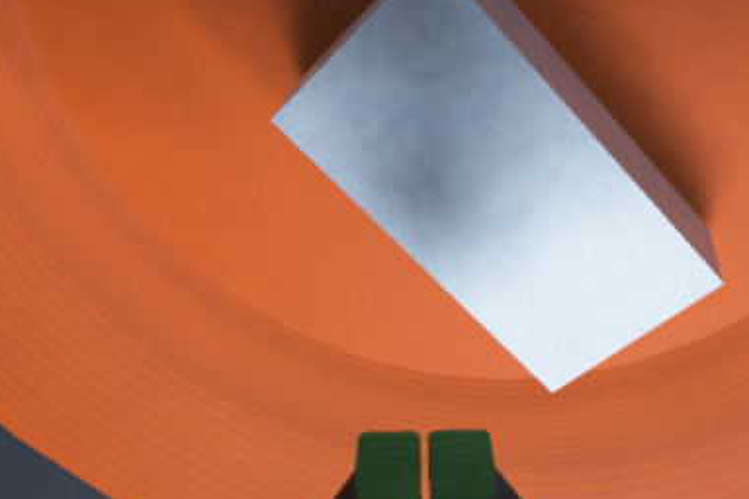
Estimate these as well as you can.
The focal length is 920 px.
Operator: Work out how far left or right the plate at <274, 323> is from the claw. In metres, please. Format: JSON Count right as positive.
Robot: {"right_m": -0.03}
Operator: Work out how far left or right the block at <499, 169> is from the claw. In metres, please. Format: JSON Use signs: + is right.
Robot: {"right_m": 0.01}
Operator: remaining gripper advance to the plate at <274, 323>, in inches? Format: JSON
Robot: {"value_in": 2}
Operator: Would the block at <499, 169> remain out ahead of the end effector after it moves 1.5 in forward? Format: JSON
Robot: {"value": false}
